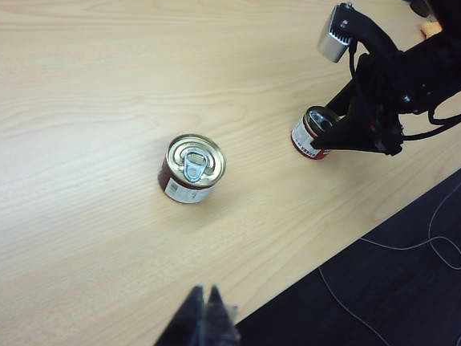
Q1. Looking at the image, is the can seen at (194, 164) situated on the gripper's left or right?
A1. Left.

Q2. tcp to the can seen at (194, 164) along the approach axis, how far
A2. Approx. 20.6 cm.

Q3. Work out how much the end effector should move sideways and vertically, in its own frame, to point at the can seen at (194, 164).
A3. 3.3 cm left, then 8.0 cm down.

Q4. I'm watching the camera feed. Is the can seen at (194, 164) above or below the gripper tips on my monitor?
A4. Above.

